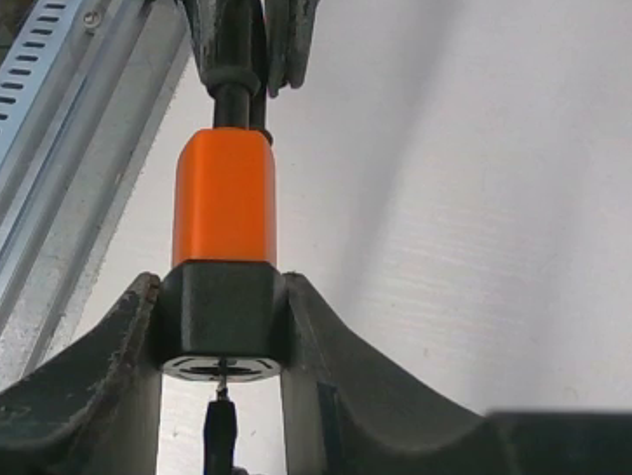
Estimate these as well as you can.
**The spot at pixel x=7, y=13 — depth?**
0.438 metres

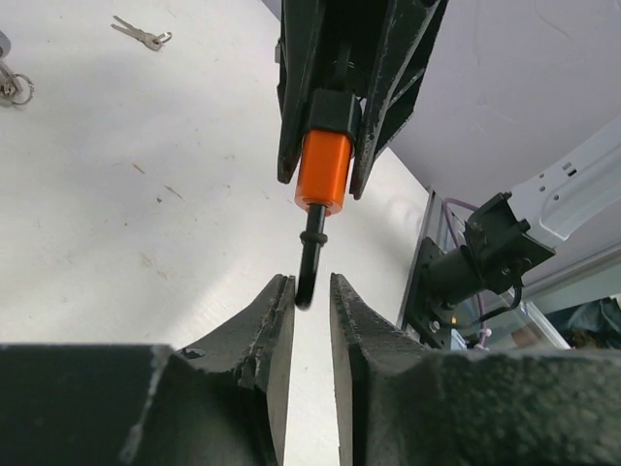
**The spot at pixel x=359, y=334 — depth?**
0.086 metres

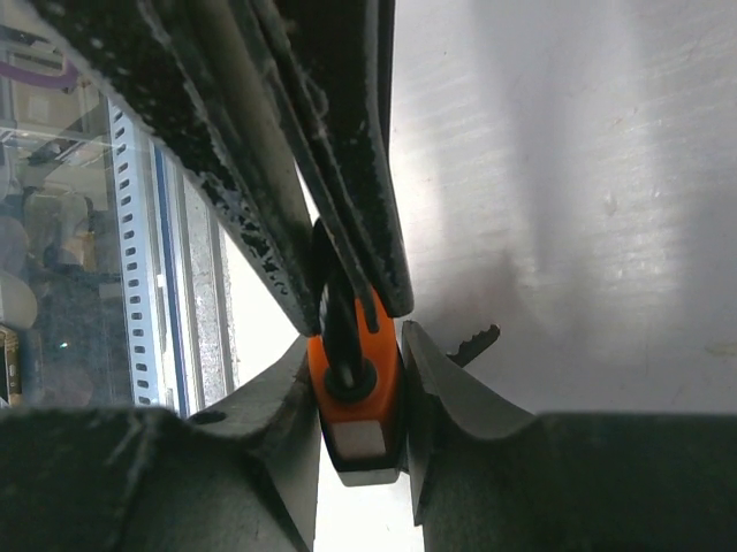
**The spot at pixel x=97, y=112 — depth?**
0.319 metres

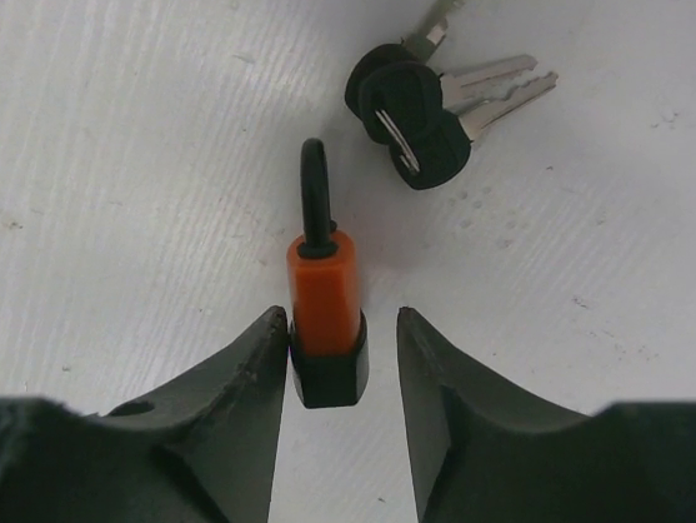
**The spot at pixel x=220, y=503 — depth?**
0.070 metres

